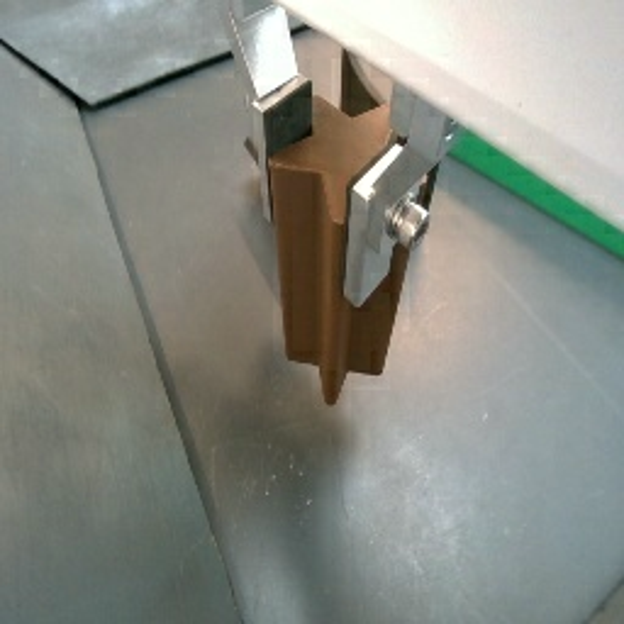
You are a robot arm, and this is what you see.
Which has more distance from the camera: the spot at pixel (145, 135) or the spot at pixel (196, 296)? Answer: spot at pixel (145, 135)
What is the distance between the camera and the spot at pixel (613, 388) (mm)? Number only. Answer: 252
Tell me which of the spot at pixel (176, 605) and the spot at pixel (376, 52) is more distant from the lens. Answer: spot at pixel (176, 605)
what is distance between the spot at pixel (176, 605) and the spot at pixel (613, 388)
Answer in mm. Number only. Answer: 283
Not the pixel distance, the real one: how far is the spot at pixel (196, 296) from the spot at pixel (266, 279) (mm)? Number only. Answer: 56
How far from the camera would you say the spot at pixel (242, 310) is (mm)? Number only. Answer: 287
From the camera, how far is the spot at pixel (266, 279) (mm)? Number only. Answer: 301
